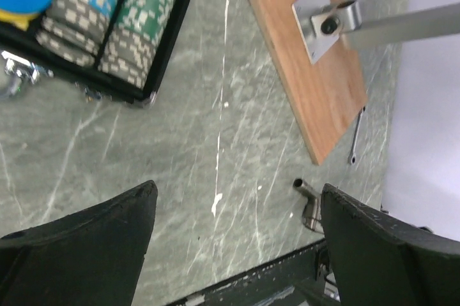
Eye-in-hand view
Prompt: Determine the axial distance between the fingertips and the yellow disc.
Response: 110 millimetres

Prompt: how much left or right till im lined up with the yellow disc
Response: 154 millimetres left

